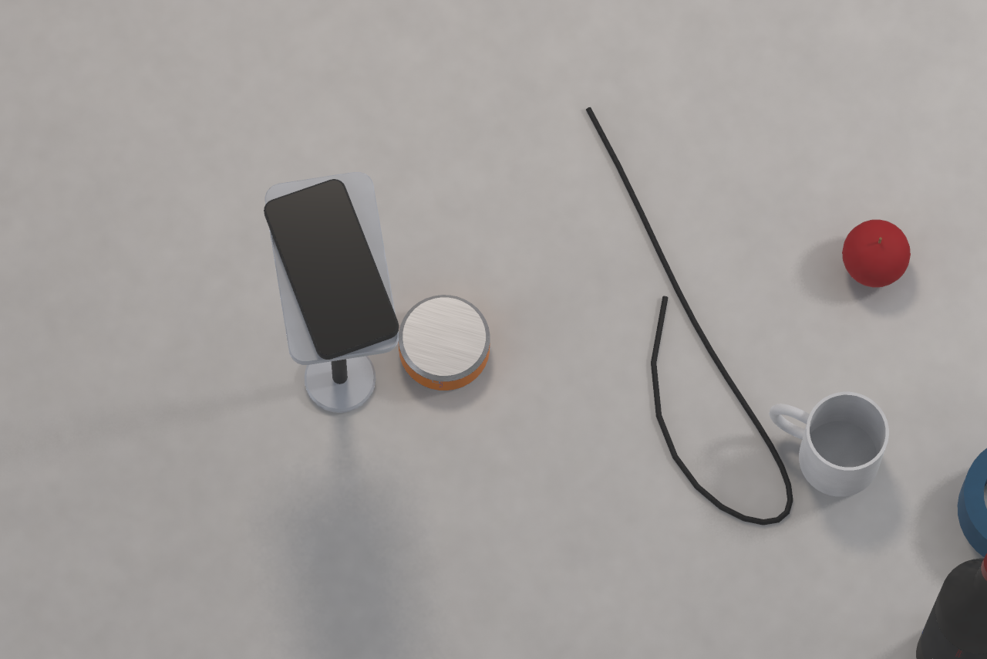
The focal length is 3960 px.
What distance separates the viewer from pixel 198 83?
3.78 metres

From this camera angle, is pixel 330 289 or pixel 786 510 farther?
pixel 786 510

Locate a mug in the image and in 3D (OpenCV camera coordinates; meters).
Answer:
(838, 441), at (0.319, 0.104, 3.664)

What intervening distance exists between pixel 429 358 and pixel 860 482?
412 mm

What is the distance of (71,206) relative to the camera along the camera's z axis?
3.74m

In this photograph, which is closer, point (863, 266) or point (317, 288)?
point (317, 288)

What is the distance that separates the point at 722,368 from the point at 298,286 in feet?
1.61

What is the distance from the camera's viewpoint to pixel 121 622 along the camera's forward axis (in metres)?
3.60

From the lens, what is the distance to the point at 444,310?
12.040ft

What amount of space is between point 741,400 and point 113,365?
0.58m

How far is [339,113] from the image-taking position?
12.376 feet

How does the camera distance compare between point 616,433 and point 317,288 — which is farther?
point 616,433

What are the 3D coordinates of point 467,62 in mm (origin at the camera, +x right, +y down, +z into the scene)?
(-25, -256, 3792)

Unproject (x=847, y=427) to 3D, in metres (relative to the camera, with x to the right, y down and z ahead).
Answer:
(0.328, 0.090, 3.669)

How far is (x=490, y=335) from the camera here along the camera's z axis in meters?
3.67

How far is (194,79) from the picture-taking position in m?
3.78

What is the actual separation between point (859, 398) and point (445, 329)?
38.8 cm

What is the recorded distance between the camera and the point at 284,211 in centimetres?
340.6
